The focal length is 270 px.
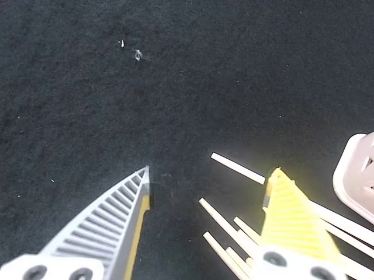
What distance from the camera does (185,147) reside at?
0.682 feet

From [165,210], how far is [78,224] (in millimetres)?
105

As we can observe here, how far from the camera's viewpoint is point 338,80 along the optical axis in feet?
0.858

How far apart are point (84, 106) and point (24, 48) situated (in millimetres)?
67

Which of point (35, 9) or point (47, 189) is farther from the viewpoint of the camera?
point (35, 9)

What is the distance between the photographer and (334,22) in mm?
287

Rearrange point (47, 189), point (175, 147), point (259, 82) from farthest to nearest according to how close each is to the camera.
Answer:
point (259, 82)
point (175, 147)
point (47, 189)

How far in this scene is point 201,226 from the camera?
19.1 centimetres

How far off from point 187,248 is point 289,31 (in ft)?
0.750

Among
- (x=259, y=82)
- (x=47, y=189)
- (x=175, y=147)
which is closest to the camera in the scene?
(x=47, y=189)

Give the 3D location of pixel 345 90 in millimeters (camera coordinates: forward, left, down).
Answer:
(259, -160, -44)

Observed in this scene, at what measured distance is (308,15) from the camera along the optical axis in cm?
28.2

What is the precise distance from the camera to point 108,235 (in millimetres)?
88

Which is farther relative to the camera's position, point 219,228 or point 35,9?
point 35,9

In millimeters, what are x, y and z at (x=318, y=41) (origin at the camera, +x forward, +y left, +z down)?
(273, -141, -97)

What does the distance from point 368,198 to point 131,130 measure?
18.9 centimetres

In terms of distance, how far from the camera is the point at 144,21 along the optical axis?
0.238 meters

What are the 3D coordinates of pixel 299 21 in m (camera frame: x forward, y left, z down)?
(0.277, -0.124, -0.119)

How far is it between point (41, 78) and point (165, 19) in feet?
0.389

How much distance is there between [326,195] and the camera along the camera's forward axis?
21.9 centimetres

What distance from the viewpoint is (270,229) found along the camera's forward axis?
10.2cm

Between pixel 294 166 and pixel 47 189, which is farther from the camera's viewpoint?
pixel 294 166

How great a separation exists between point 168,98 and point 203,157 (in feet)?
0.185
